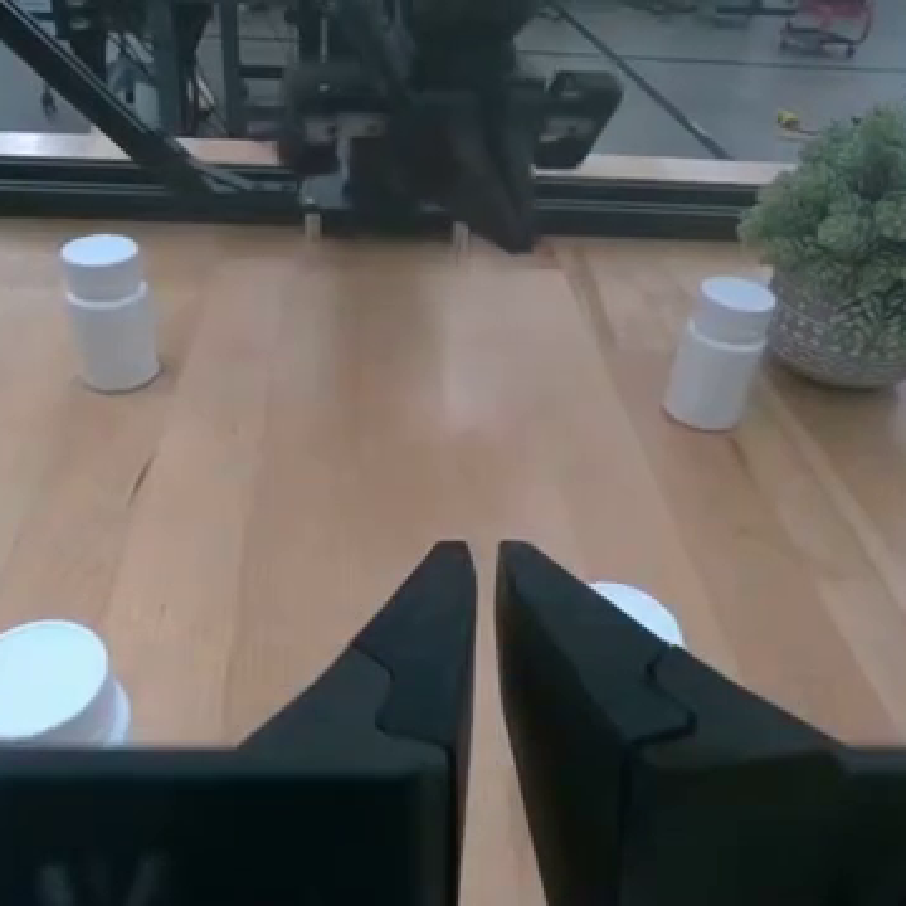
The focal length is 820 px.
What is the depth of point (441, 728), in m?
0.061
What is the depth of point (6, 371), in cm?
43.0
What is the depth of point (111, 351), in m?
0.405
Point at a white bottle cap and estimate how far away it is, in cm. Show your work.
Location: (99, 255)
Edges: (66, 272), (138, 263)
Apparent span = √((138 - 66)² + (272 - 263)²) = 73 px
True span ≈ 3.3 cm
Depth = focal length · true span / apparent span = 820 · 3.3 / 73 = 37.1 cm
